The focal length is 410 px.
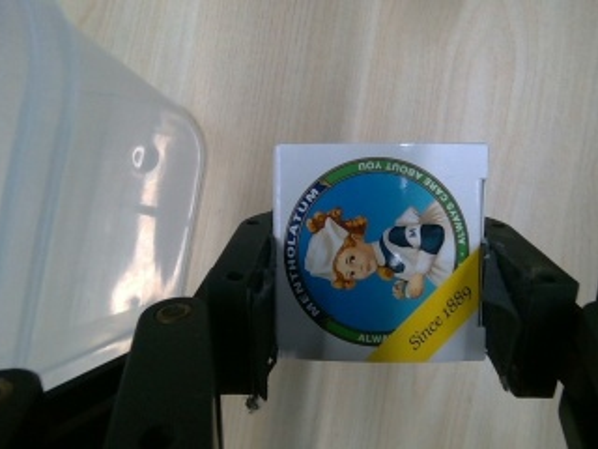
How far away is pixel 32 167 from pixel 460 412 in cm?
22.3

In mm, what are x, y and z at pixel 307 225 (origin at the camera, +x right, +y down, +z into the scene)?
(2, 0, 90)

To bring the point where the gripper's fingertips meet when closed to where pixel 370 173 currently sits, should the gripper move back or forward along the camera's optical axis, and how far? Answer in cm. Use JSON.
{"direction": "back", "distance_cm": 2.5}

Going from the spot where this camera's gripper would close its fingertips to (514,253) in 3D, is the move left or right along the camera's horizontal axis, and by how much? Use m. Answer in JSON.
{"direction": "right", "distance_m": 0.024}

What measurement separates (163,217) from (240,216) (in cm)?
3.5

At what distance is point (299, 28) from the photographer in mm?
180

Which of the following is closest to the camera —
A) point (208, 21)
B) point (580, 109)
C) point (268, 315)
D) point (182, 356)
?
point (182, 356)

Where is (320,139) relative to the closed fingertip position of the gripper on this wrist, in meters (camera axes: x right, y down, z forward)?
(-0.010, -0.045, 0.066)

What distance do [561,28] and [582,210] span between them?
78mm

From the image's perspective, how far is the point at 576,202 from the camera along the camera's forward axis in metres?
0.16

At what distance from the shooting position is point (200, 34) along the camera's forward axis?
18.8 centimetres

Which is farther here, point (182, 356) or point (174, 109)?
point (174, 109)

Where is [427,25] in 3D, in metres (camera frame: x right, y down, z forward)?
(0.056, -0.086, 0.171)

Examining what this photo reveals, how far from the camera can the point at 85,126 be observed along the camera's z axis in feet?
0.65

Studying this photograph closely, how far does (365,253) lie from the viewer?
0.09 m

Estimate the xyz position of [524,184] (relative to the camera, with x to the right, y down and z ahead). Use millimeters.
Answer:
(95, -17, 163)

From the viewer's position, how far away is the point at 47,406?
2.52 inches

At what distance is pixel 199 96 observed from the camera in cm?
18.8

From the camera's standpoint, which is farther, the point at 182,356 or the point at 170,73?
the point at 170,73

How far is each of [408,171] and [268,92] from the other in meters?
0.11

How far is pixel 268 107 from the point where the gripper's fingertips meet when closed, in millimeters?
98

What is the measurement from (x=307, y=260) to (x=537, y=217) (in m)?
0.12

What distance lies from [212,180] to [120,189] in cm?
4.3

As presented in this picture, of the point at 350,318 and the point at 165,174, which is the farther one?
the point at 165,174

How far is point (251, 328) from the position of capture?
76 mm

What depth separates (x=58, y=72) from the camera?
200mm

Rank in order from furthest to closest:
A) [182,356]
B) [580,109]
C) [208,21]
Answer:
[208,21], [580,109], [182,356]
